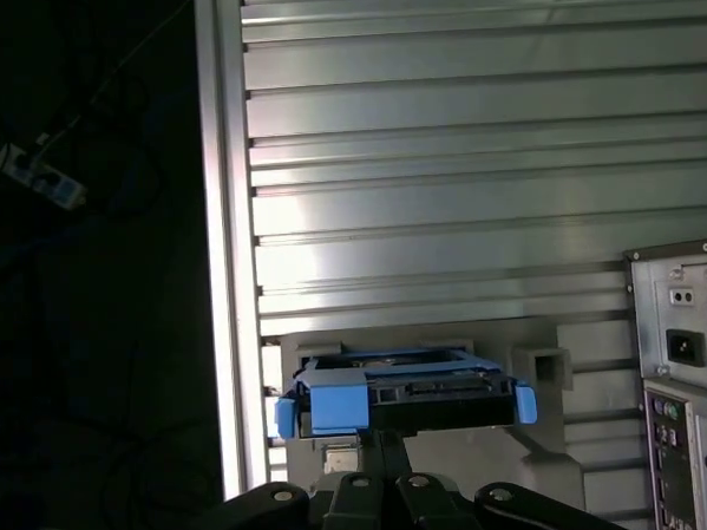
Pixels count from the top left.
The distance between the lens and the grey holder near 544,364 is 0.342 metres.
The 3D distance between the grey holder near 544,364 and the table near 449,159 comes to 0.174 metres.
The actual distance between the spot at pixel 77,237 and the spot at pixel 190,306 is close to 0.340 metres.
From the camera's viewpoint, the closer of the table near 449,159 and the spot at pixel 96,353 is the table near 449,159.
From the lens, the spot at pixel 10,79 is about 1.202 metres away.
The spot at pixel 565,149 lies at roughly 0.381 metres from the camera.
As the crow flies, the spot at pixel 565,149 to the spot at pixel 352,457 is 0.296 metres.
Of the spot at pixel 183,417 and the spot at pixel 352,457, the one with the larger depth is the spot at pixel 183,417.
